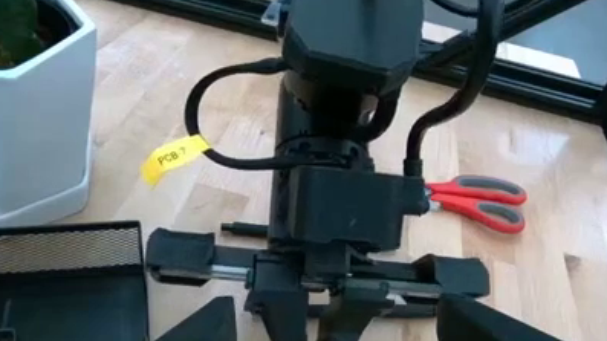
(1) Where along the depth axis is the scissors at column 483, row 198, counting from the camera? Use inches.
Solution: 18.0 in
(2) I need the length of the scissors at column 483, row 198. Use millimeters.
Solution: 80 mm
